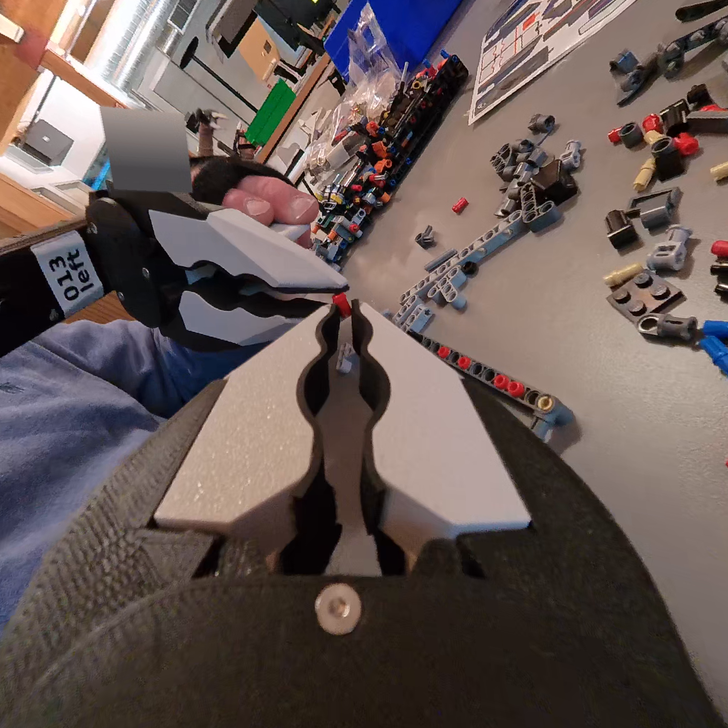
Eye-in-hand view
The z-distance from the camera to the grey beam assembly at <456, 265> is 224mm.
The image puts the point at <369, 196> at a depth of 353mm.
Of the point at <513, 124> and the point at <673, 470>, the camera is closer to the point at <673, 470>.
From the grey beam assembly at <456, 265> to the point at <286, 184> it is 105mm.
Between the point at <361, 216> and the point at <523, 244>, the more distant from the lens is the point at <361, 216>.
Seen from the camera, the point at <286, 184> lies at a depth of 189mm.
